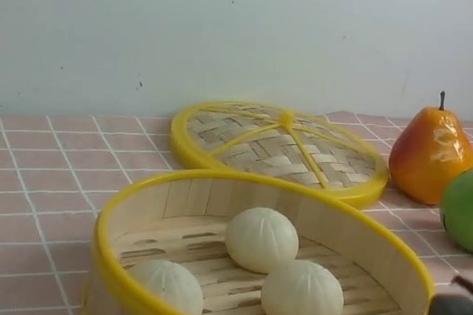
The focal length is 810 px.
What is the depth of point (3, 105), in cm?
83.6
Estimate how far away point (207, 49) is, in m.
0.90
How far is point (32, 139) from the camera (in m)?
0.80
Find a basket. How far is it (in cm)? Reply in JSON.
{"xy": [247, 137], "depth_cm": 83.5}
